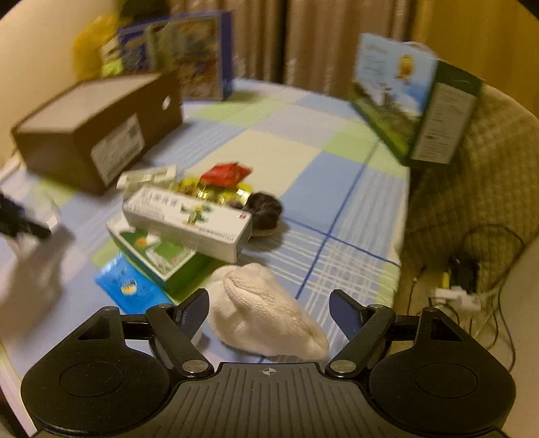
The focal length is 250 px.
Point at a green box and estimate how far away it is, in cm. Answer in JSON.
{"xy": [418, 101], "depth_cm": 30.6}
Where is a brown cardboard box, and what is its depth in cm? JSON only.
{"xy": [96, 128], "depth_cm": 26.1}
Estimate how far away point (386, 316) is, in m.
0.082
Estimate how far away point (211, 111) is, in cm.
49.8
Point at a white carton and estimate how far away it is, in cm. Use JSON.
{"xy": [218, 231], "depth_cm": 20.4}
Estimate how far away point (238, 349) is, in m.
0.192
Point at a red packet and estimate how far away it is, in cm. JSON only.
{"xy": [229, 174], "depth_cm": 30.5}
